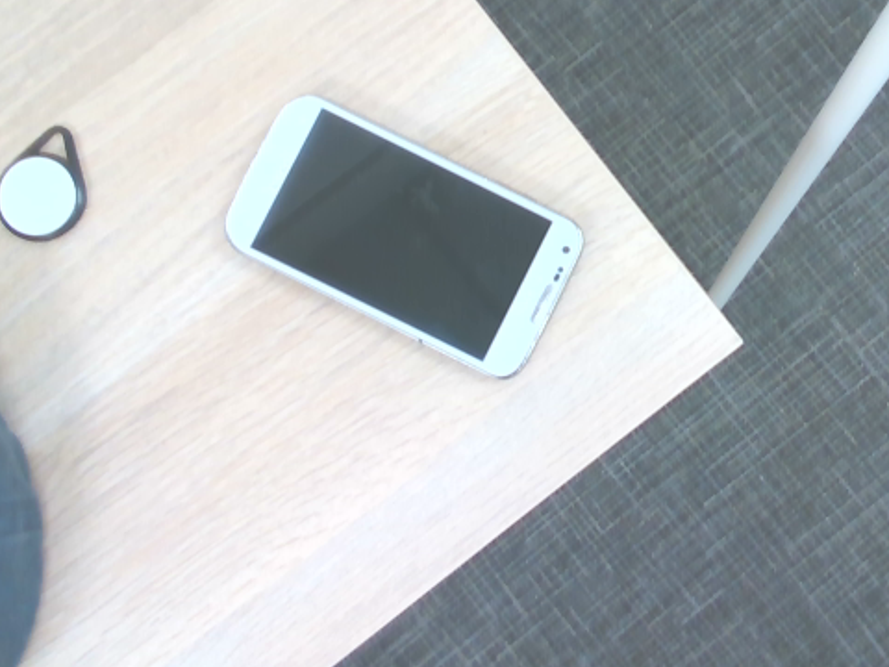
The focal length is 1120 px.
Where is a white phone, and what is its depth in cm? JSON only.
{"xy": [408, 234], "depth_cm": 40.6}
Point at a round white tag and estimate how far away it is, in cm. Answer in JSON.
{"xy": [36, 189], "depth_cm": 41.4}
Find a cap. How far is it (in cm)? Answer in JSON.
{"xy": [10, 545], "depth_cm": 39.1}
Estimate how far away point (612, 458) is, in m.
1.10
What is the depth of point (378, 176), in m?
0.41
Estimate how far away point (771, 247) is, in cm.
110.7
